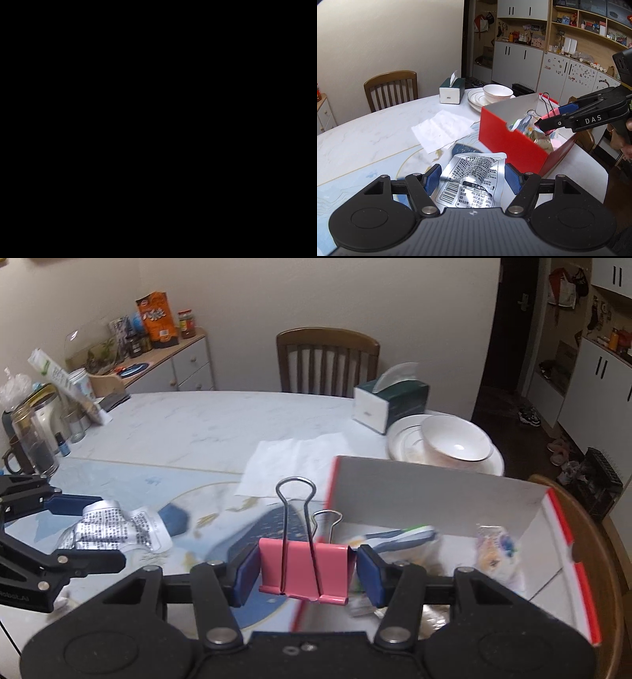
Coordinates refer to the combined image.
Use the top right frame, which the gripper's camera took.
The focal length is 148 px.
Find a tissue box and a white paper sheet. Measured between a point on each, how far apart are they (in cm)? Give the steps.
Tissue box: at (451, 91), depth ≈ 57.9 cm
White paper sheet: at (442, 129), depth ≈ 46.2 cm
Offset across the image ≈ 15.7 cm
Depth offset = 57.9 - 46.2 = 11.7 cm
Distance = √(offset across the image² + depth offset²) = √(15.7² + 11.7²) = 19.6 cm
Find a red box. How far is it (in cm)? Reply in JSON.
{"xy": [511, 143], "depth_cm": 32.3}
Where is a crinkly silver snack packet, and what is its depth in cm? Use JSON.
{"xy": [472, 183], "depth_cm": 12.9}
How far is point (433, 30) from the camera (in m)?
1.022
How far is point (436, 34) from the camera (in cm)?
105.6
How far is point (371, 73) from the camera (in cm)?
89.9
